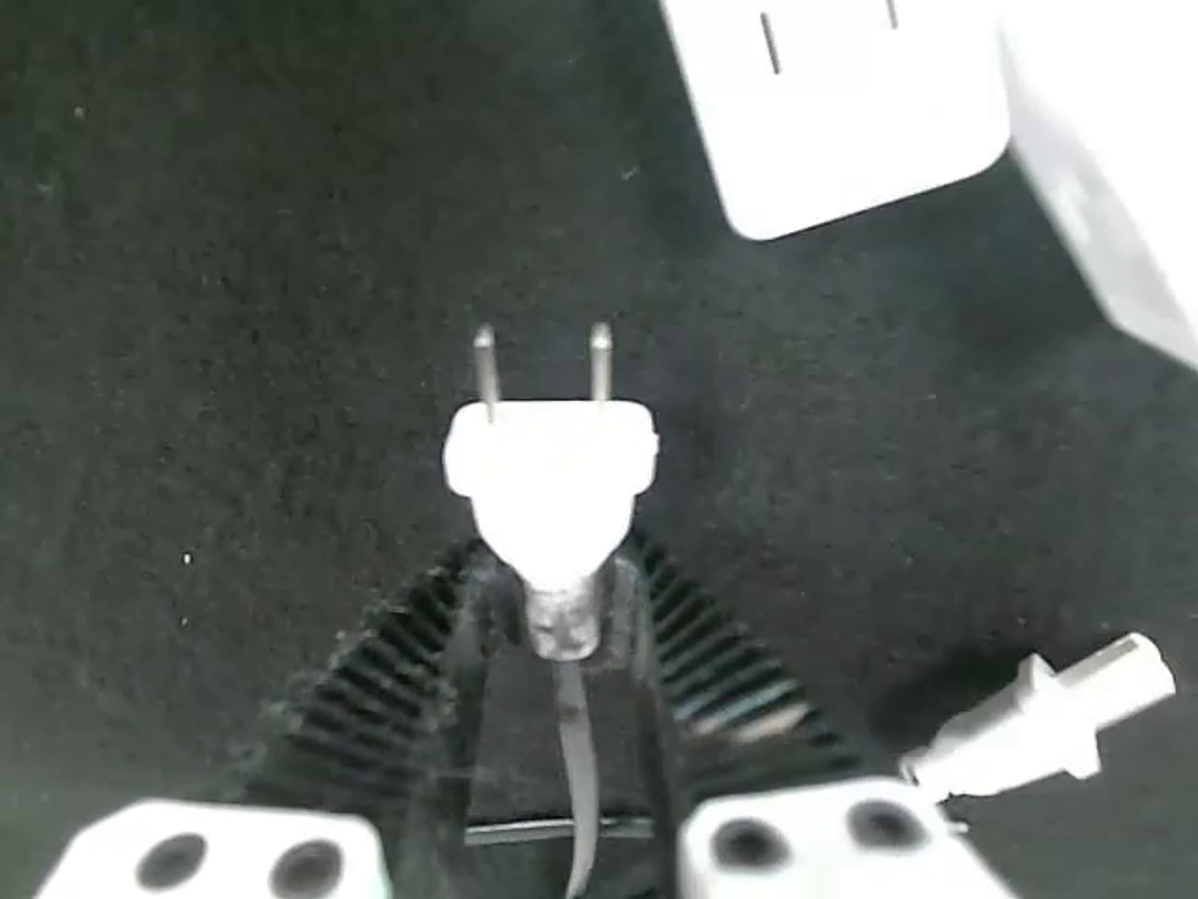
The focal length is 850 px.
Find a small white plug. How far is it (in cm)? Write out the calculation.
Location: (1039, 712)
Edge pixels: (961, 795), (1151, 643)
Size in the image = sqrt((1151 - 961)**2 + (795 - 643)**2) = 243 px
Physical size ~ 4.5 cm
Distance from the camera = focal length * physical size / size in the image = 850 * 4.5 / 243 = 15.7 cm
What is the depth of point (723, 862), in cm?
7.4
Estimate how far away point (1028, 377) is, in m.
0.128
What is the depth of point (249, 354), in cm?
13.9
